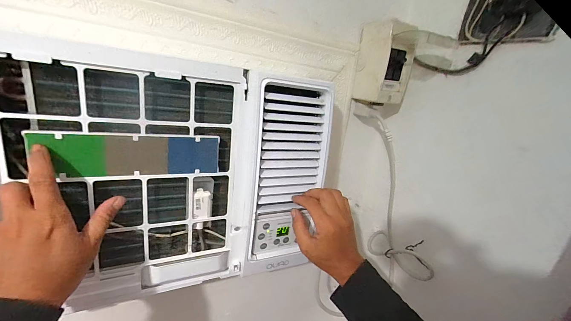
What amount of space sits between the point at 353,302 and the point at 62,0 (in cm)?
57.2

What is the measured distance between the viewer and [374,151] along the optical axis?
0.638 metres

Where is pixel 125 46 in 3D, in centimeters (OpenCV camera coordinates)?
(-22.0, -15.8, 34.7)

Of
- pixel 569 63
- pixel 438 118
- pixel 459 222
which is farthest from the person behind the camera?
pixel 438 118

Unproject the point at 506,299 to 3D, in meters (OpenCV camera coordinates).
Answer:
(0.371, 0.234, 0.423)

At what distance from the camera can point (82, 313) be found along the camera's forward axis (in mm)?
442

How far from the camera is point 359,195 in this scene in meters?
0.682

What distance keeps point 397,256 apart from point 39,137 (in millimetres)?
643

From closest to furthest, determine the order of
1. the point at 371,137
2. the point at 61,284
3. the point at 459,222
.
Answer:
the point at 61,284, the point at 459,222, the point at 371,137

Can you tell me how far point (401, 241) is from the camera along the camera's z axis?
22.71 inches

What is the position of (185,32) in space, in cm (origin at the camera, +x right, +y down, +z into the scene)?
(-14.9, -19.1, 37.6)

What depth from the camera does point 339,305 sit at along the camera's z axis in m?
0.401

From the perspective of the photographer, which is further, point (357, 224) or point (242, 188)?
point (357, 224)

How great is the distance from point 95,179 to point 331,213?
1.060 ft

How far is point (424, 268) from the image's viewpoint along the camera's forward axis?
52.0 cm

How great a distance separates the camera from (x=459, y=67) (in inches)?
18.12

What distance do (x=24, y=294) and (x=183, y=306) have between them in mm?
441

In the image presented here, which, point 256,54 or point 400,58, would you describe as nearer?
point 256,54

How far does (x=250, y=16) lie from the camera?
16.53 inches

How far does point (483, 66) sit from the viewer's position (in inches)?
17.23

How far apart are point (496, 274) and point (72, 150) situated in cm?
65.6

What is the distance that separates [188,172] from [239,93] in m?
0.136
